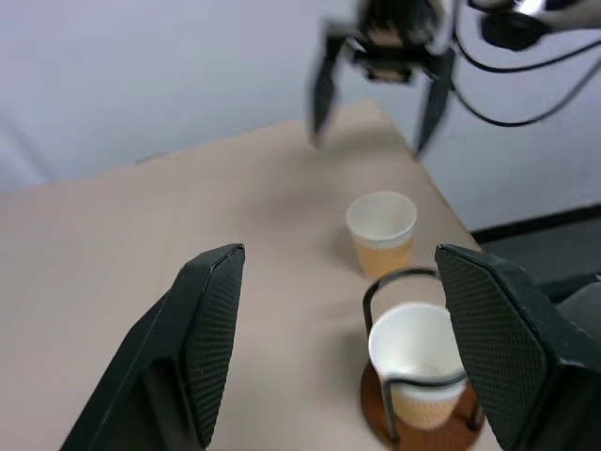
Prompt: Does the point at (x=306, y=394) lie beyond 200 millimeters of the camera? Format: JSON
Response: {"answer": true}

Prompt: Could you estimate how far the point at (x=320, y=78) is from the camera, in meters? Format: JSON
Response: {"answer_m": 0.264}

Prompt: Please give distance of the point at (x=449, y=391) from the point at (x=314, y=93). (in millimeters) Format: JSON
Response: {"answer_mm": 220}

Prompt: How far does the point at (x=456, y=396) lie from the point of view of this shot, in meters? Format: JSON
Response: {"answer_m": 0.245}

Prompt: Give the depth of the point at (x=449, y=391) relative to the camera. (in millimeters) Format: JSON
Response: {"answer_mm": 232}

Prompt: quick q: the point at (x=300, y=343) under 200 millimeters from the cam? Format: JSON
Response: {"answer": false}

